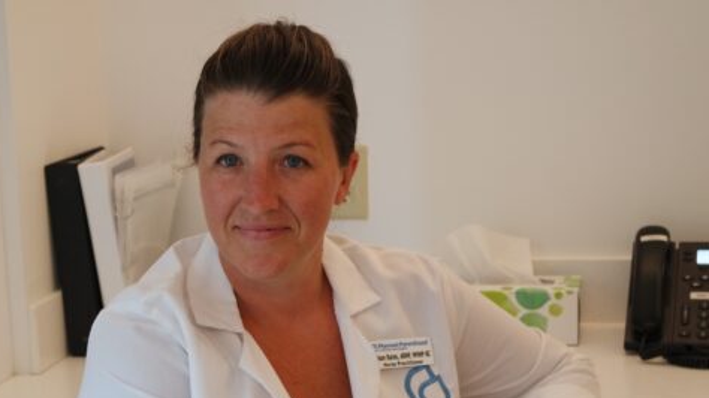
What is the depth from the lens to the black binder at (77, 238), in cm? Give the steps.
Edge pixels: (77, 152), (75, 357)
True span across the line of sight ≈ 32.2 cm
Apparent span = √((77 - 75)² + (357 - 152)²) = 205 px
Focal length ≈ 1440 px
Depth = focal length × true span / apparent span = 1440 × 32.2 / 205 = 226.2 cm
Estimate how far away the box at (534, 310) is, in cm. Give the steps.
Edge pixels: (476, 286), (580, 286)
True span across the line of sight ≈ 15.9 cm
Apparent span = 580 - 476 = 104 px
Depth = focal length × true span / apparent span = 1440 × 15.9 / 104 = 220.2 cm
